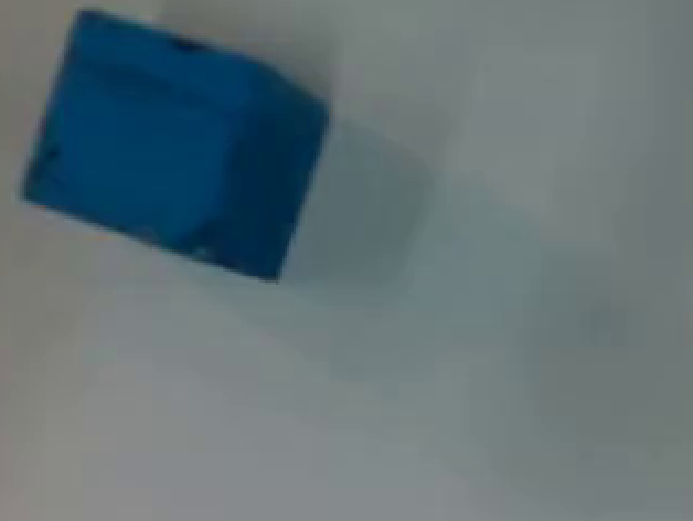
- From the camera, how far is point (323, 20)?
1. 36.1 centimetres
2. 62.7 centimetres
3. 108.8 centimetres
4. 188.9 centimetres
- 1
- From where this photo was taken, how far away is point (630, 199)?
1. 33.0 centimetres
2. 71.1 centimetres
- 1
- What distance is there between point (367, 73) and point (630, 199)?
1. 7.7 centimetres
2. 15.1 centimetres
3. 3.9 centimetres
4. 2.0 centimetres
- 1
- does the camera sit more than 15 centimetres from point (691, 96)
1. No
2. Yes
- 2
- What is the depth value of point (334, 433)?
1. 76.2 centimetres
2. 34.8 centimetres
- 2
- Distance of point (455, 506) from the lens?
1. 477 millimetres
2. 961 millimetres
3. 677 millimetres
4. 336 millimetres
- 4
